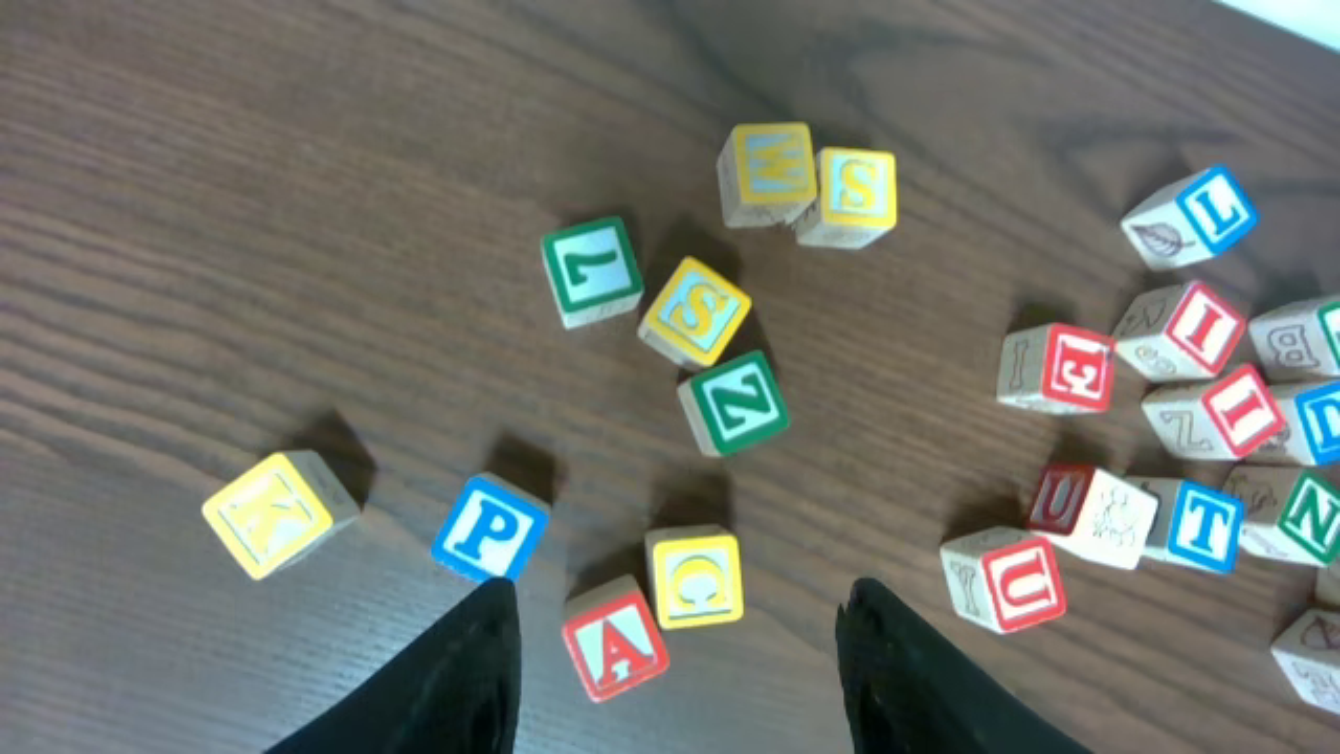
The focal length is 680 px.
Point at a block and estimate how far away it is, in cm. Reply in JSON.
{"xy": [285, 505], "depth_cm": 21.8}
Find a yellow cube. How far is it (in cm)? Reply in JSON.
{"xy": [700, 306], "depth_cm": 24.6}
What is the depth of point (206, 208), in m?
0.252
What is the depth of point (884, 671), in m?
0.072
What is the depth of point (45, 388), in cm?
23.8
